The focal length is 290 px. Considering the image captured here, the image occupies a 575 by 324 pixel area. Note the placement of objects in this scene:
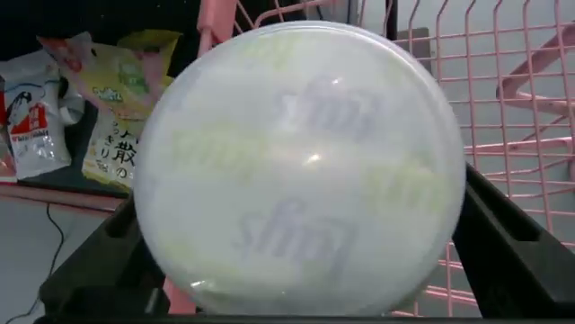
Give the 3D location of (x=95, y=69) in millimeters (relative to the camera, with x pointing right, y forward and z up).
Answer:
(-182, 284, 90)

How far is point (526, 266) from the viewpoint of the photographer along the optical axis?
0.067 meters

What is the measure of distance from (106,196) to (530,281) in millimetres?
536

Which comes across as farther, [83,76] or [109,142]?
[109,142]

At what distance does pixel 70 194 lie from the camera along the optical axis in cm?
50.4

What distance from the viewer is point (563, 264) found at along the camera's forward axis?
0.224ft

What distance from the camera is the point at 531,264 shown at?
0.068 metres

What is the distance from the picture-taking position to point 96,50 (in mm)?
266

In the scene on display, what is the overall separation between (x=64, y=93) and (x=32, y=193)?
0.197 m

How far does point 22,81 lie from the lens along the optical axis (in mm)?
530

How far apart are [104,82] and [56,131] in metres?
0.309

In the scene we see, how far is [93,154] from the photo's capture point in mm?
467

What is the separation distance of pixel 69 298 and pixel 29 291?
150.3 centimetres

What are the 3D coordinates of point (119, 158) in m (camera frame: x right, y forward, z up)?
(-0.255, 0.453, 0.007)

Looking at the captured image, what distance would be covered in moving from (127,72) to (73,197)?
367 mm

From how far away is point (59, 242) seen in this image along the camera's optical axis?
1118mm

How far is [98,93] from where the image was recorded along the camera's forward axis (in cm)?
30.8

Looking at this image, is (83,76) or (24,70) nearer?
(83,76)

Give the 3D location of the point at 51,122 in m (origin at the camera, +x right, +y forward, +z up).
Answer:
(-0.399, 0.504, 0.069)
